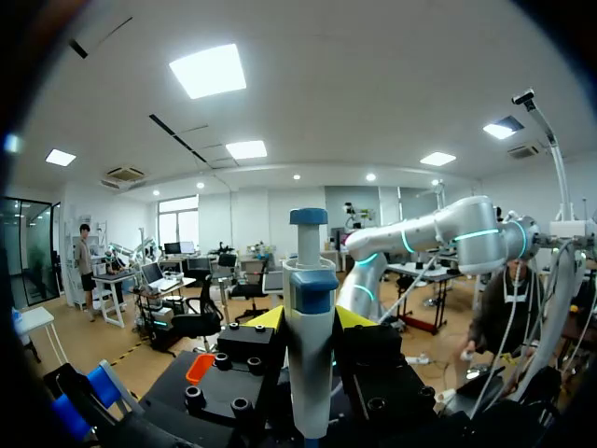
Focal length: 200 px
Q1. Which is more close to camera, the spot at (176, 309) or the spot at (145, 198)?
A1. the spot at (176, 309)

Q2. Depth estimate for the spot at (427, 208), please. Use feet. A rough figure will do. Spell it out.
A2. eighteen feet

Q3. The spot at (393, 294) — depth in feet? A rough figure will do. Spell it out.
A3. eleven feet

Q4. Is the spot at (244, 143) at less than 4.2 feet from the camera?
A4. no

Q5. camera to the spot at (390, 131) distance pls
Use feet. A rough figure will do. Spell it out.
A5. eight feet

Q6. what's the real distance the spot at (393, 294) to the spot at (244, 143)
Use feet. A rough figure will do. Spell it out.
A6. twelve feet

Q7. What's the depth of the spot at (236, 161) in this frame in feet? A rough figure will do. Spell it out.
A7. eleven feet

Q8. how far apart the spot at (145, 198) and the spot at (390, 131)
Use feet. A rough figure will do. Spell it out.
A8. twenty-one feet

